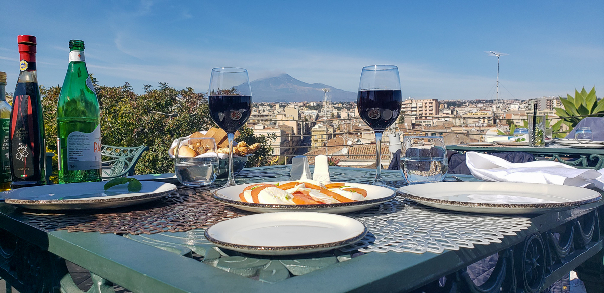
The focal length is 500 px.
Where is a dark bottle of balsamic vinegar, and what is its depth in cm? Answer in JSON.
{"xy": [27, 121], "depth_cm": 98.0}
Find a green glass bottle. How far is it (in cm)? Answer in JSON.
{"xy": [78, 123], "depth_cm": 99.3}
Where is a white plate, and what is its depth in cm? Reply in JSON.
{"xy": [331, 208], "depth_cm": 68.4}
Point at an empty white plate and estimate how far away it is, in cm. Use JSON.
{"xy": [286, 233], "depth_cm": 59.7}
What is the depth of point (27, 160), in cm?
97.7
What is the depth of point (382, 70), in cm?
101.9
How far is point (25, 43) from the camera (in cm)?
97.9
